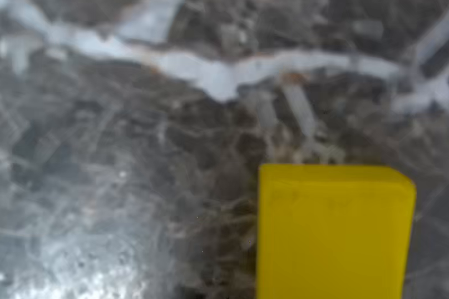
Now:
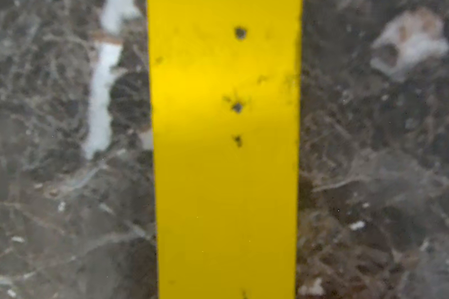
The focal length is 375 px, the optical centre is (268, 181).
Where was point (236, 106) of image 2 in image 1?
moved
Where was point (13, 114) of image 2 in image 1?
out of view
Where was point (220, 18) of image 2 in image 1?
moved
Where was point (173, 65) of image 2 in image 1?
moved
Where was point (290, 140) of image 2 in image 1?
moved
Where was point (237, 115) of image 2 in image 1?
moved
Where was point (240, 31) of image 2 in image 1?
moved
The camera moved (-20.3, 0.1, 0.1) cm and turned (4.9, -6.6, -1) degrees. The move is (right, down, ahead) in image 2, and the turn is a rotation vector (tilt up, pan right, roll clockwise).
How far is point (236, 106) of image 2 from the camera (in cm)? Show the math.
Match in image 1: it moved, so can't triangulate
Estimated depth ≈ 7.4 cm
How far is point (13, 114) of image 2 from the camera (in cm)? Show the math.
Match in image 1: out of view, so can't triangulate
Estimated depth ≈ 9.1 cm
